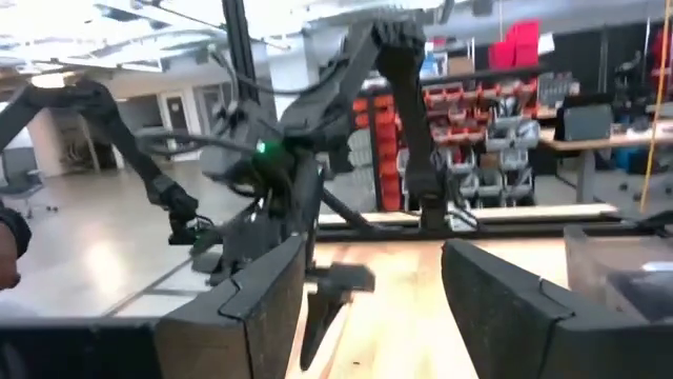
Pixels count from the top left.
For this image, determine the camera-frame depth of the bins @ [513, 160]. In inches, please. About 81.1 inches
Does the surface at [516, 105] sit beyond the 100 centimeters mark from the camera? Yes
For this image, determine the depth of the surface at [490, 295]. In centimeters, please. About 7.4 centimeters
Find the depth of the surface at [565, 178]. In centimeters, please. About 340.6 centimeters
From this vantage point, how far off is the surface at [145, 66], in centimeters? About 457.7 centimeters
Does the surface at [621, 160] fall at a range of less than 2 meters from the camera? No
